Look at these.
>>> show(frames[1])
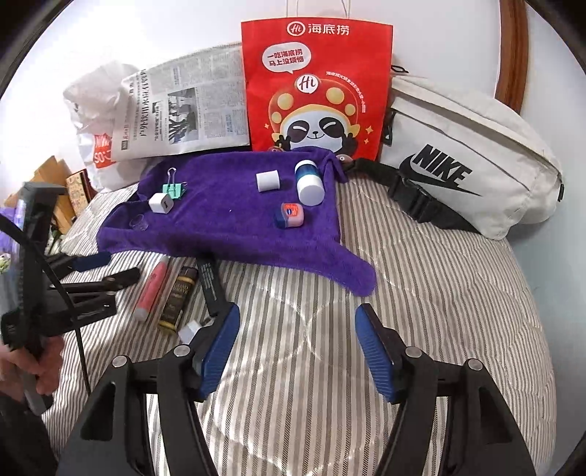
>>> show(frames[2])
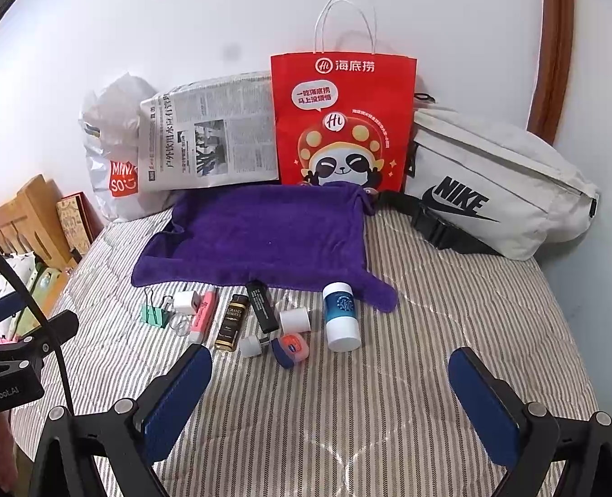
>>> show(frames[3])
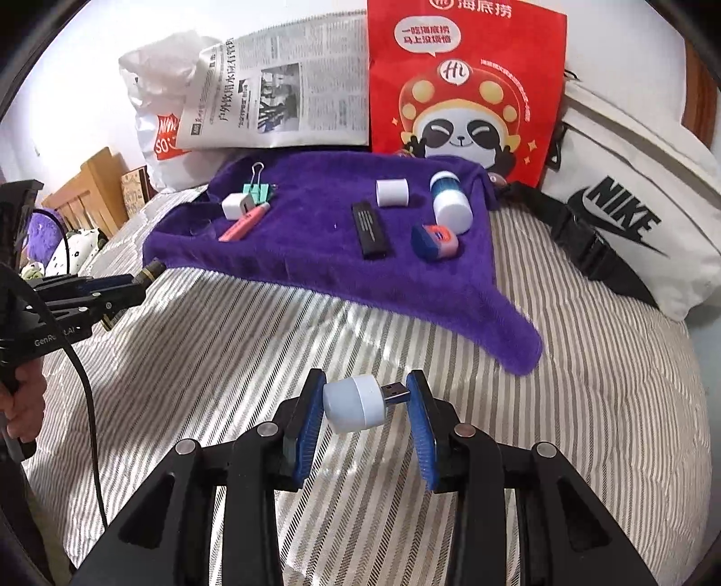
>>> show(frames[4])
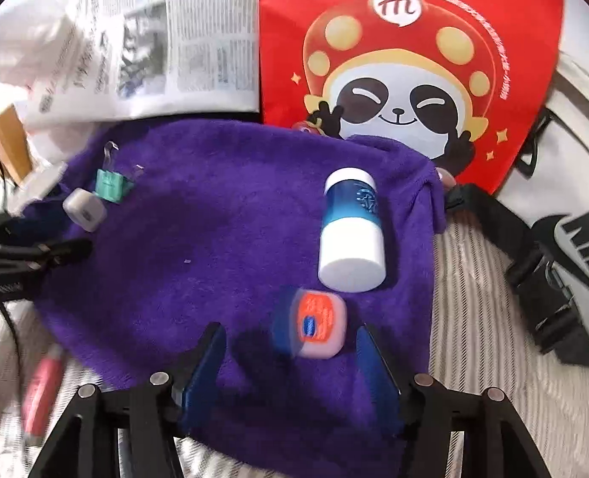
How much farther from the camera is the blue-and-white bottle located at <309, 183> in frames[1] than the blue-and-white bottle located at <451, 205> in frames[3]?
2.2 inches
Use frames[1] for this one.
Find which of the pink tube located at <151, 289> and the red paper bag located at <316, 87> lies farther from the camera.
the red paper bag
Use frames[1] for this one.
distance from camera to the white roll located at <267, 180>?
approximately 12.5 inches
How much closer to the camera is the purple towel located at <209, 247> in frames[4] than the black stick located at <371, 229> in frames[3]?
3.0 inches
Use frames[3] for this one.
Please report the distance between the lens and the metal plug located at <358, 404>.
approximately 3.9 inches
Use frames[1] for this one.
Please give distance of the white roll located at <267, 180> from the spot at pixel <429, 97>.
approximately 11.0 inches
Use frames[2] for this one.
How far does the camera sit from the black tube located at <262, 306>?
approximately 13.3 inches
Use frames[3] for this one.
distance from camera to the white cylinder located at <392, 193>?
approximately 10.6 inches
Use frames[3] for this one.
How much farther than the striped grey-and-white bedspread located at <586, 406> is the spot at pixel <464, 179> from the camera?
approximately 5.2 inches
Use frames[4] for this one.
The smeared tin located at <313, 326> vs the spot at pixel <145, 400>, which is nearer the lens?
the spot at pixel <145, 400>
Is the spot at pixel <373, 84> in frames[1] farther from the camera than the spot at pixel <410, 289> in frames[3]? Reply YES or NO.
YES
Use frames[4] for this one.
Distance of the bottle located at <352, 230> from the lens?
approximately 5.3 inches
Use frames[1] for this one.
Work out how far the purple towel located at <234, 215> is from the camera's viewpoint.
approximately 11.7 inches
